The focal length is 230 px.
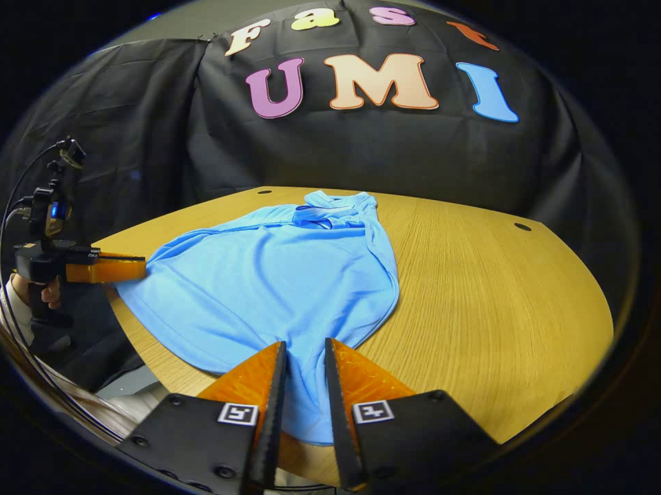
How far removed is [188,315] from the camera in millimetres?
170

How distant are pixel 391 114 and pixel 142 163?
38.33 inches

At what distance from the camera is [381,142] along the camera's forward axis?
2.057ft

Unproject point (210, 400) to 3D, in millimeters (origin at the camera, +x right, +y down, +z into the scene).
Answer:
(-45, 69, 56)

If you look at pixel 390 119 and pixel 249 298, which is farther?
pixel 390 119

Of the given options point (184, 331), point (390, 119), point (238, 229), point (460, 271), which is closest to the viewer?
point (184, 331)

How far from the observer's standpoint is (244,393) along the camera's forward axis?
0.238 ft

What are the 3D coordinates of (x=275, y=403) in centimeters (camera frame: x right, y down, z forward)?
(-2.1, 7.5, 6.9)

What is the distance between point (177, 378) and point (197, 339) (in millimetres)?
46

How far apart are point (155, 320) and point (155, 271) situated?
0.342 ft

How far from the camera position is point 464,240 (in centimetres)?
35.2

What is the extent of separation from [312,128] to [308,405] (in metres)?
0.829

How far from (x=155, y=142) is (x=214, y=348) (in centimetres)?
103.2

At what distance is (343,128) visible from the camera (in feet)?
2.112

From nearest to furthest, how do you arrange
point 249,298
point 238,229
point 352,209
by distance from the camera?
point 249,298, point 238,229, point 352,209

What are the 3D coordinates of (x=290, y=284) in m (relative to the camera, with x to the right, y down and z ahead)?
(-0.042, 0.045, 0.232)

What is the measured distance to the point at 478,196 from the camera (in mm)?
577

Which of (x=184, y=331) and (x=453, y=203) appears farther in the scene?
(x=453, y=203)

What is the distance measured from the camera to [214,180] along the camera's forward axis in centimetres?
89.1

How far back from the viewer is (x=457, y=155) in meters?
0.547

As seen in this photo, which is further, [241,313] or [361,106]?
[361,106]

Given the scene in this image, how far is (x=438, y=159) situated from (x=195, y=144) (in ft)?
3.466

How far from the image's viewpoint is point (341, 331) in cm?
17.0
